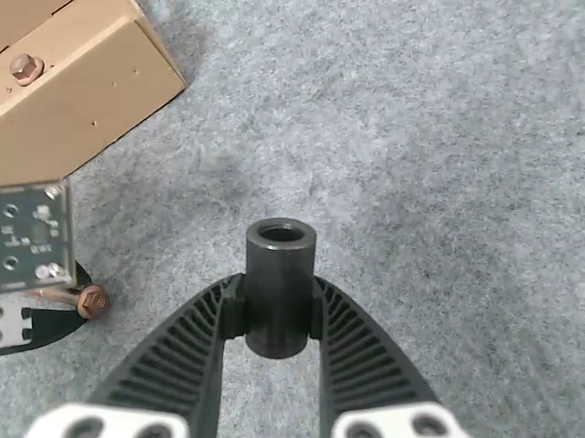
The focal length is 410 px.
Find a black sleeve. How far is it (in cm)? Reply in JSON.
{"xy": [281, 275], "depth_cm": 11.3}
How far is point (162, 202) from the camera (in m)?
0.28
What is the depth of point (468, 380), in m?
0.19
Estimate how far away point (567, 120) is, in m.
0.23
